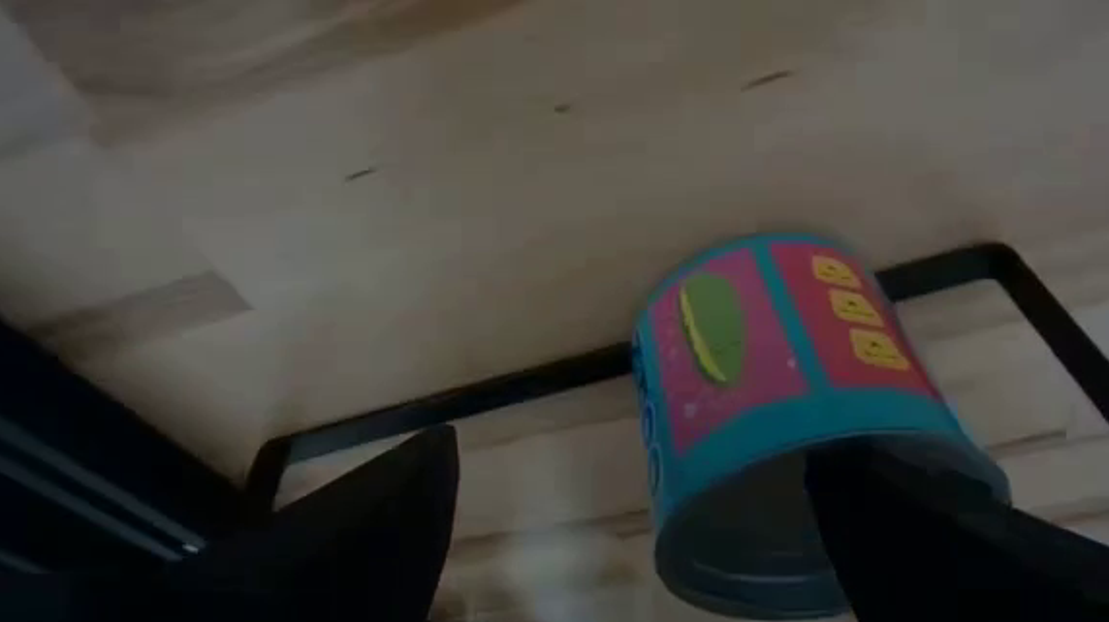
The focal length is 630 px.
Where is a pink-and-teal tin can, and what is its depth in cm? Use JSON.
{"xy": [790, 415], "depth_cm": 10.2}
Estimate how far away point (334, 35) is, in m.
0.100
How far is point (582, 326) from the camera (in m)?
0.152
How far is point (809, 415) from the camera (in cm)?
10.1
